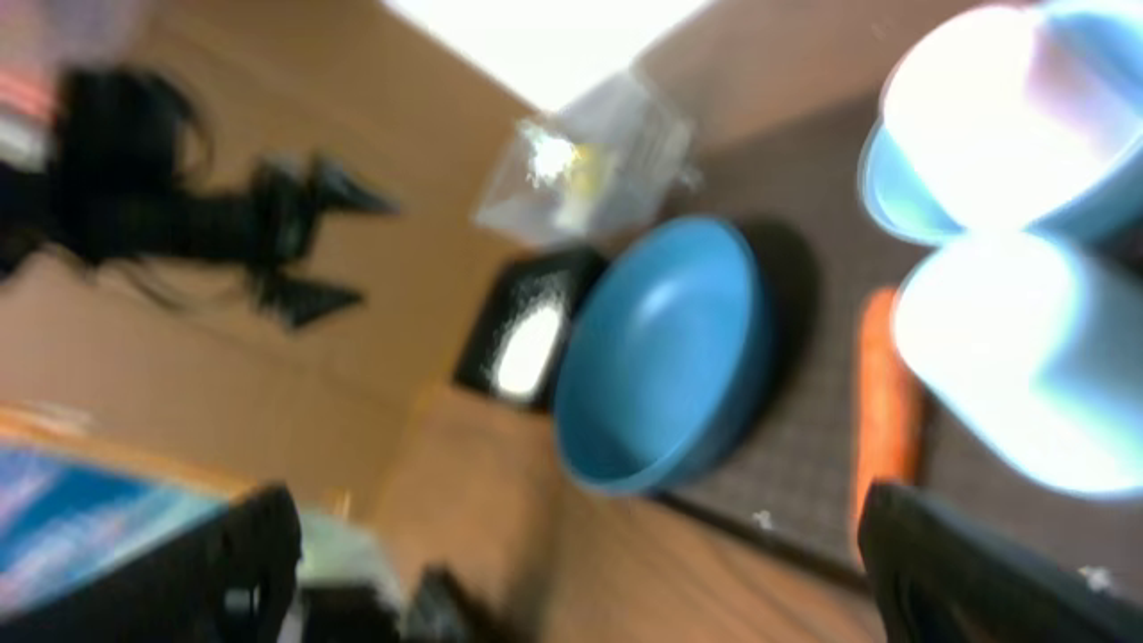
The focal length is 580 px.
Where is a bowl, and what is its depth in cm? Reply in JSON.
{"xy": [668, 356], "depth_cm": 44.6}
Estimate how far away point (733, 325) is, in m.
0.401
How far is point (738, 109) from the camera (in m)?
0.531
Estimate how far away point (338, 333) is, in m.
0.995
